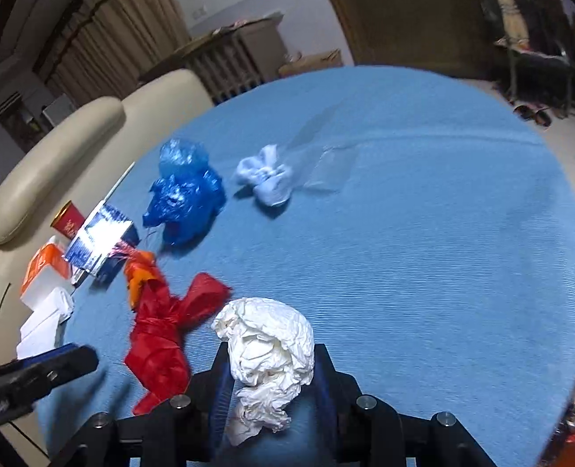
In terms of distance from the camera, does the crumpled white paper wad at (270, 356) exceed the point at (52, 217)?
no
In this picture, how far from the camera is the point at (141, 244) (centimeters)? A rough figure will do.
32 cm
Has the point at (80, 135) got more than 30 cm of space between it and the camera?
yes
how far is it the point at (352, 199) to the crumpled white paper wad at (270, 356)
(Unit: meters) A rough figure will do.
0.16 m
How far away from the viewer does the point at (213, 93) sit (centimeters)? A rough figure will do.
199 cm
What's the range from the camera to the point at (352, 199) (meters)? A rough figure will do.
0.22 m
